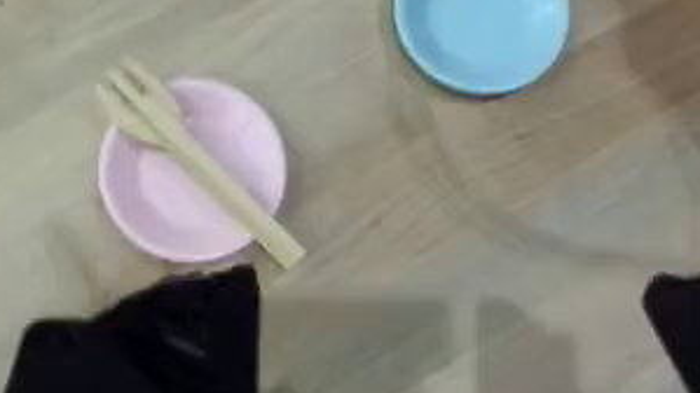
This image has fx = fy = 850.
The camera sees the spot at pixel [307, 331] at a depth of 36 centimeters.
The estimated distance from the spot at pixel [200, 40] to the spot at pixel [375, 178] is 10 centimeters.
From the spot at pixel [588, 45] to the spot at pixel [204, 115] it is 18 centimeters.
